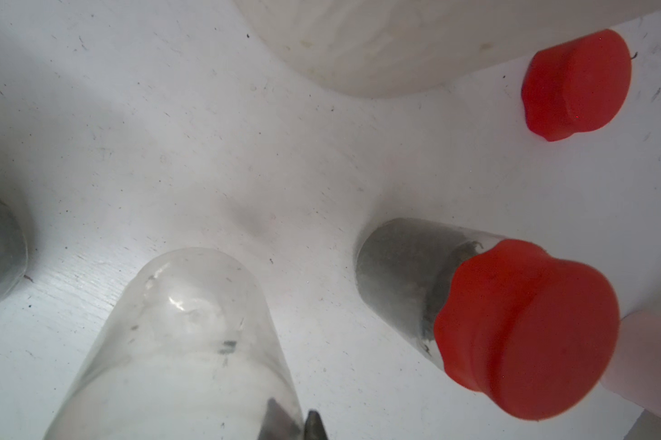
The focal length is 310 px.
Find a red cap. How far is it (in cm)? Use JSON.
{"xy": [527, 320], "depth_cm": 11.2}
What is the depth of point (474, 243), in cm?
14.2
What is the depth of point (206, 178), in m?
0.20
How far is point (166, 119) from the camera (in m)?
0.19
